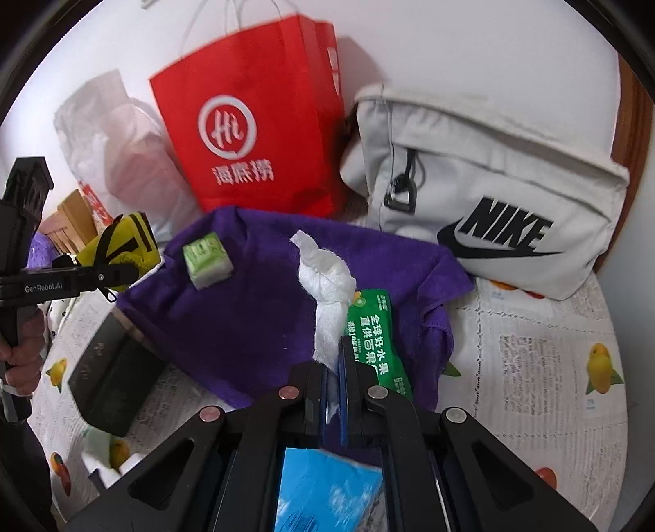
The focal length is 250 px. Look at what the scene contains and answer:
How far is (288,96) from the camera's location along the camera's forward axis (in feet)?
0.69

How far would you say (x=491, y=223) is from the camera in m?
0.20

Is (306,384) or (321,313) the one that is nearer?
(306,384)

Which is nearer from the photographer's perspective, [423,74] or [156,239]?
[423,74]

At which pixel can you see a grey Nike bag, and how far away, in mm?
(491, 197), 185 mm

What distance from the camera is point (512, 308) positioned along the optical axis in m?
0.22

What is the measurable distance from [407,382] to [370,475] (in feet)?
0.27

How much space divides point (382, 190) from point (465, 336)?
168 millimetres

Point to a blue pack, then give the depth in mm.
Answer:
[324,491], 98 mm

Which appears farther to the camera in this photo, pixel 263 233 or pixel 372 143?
pixel 263 233

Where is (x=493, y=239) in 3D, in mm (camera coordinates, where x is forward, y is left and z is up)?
(204, -153, 37)

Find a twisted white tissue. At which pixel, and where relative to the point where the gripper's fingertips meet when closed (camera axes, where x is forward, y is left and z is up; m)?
(328,287), offset (0.004, 0.004, 0.032)

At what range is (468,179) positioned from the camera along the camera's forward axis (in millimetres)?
189

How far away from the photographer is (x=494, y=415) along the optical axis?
155 millimetres

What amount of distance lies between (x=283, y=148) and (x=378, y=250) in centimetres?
15.9

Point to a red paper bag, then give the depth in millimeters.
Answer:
(254, 139), 253 millimeters

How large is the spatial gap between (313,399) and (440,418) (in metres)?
0.04

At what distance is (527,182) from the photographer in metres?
0.17

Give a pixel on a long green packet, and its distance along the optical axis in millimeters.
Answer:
[375,340], 206 millimeters

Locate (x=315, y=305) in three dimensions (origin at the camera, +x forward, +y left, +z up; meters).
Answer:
(0.250, 0.018, -0.028)

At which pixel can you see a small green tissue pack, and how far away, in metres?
(207,264), 0.272 metres

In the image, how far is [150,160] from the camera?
0.29m

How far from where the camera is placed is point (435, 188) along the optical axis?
8.24 inches
